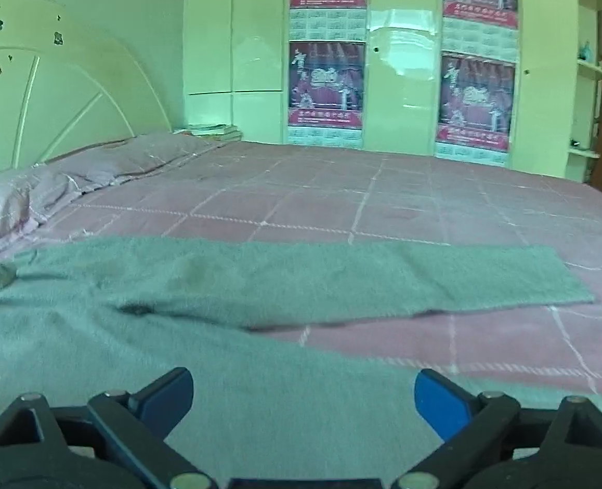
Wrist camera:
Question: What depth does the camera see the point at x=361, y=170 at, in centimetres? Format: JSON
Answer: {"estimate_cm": 104.7}

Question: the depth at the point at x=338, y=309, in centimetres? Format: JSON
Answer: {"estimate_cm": 41.2}

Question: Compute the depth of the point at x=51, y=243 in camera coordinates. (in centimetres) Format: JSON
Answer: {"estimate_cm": 61.4}

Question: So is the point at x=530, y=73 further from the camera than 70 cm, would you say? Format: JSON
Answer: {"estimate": true}

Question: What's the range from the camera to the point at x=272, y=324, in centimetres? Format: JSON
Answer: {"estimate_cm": 38.3}

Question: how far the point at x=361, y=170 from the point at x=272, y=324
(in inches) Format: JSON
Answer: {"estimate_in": 29.4}

